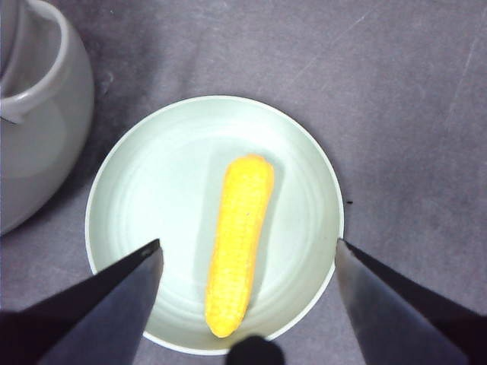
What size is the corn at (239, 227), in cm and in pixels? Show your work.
Actual span ≈ 13.4 cm
Edge pixels: (217, 336), (254, 154)
Apparent span = √((254 - 217)² + (336 - 154)²) = 186 px
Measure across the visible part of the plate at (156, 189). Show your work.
Actual span ≈ 19.9 cm
Edge pixels: (137, 124), (297, 321)
Apparent span = √((297 - 137)² + (321 - 124)²) = 254 px
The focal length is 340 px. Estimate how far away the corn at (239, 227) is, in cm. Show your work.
Distance from the camera = focal length · actual span / apparent span = 340 · 13.4 / 186 = 24.5 cm
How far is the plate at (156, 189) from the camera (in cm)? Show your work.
Distance from the camera = focal length · actual span / apparent span = 340 · 19.9 / 254 = 26.6 cm
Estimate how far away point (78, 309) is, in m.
0.080
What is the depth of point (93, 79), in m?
0.327
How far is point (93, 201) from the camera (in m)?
0.272
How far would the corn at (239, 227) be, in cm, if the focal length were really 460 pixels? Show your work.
Distance from the camera = focal length · actual span / apparent span = 460 · 13.4 / 186 = 33.1 cm
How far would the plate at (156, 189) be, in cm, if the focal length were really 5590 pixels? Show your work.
Distance from the camera = focal length · actual span / apparent span = 5590 · 19.9 / 254 = 438.0 cm
